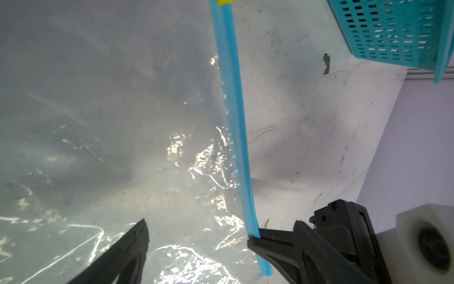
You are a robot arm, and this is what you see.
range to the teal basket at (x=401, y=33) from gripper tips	28.1 cm
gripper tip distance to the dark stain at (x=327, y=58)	26.4 cm
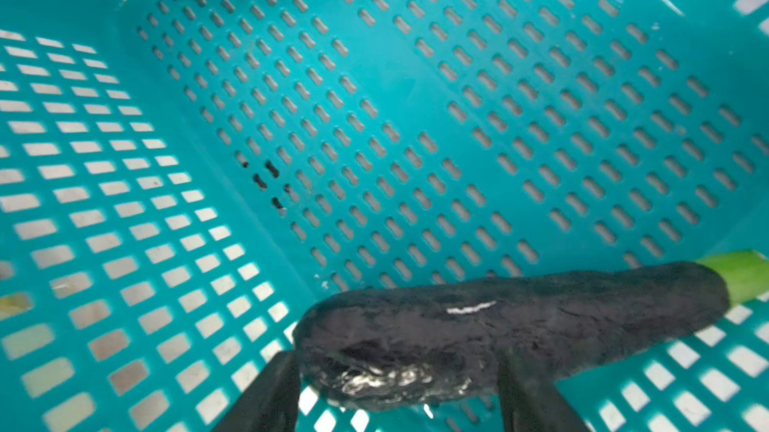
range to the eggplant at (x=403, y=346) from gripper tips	1.8 cm
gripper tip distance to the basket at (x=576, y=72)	13.9 cm
